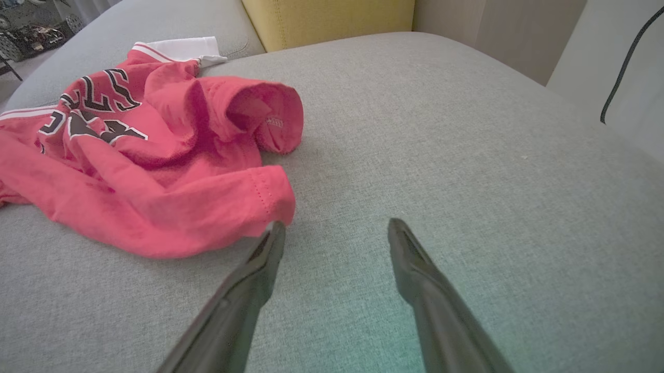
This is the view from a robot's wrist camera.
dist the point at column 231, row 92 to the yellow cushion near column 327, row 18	16.6 inches
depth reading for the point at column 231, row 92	6.3 inches
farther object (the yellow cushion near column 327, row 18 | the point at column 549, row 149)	the yellow cushion near column 327, row 18
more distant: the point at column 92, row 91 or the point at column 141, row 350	the point at column 92, row 91
